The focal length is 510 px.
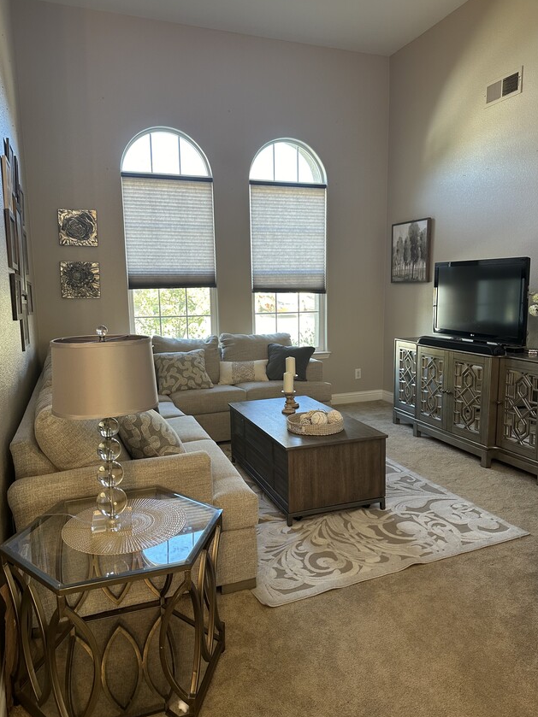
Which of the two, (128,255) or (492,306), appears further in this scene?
(128,255)

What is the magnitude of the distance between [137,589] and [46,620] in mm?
337

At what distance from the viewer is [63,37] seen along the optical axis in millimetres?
4557

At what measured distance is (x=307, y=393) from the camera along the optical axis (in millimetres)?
4829

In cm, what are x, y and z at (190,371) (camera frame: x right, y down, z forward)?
(-71, 12, 463)

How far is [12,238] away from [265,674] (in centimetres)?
239

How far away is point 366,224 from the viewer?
5.86 m

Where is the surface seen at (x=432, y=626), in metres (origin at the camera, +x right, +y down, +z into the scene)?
(0.67, 1.09, 2.08)

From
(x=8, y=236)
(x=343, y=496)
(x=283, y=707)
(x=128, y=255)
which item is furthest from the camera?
(x=128, y=255)

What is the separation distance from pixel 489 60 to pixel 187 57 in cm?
276

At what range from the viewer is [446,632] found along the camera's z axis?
2042 mm

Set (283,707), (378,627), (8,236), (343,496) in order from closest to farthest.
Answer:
(283,707), (378,627), (8,236), (343,496)

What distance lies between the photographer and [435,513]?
310cm

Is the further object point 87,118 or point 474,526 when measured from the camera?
point 87,118

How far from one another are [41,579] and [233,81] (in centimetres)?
502

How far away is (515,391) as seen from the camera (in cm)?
365

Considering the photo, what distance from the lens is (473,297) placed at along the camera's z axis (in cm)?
428

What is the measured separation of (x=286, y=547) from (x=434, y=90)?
15.0 feet

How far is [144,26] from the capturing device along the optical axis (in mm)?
4778

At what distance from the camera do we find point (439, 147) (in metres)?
4.98

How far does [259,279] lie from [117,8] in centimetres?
276

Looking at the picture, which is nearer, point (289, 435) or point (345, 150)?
point (289, 435)

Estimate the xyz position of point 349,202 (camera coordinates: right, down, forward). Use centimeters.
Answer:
(91, -175, 575)
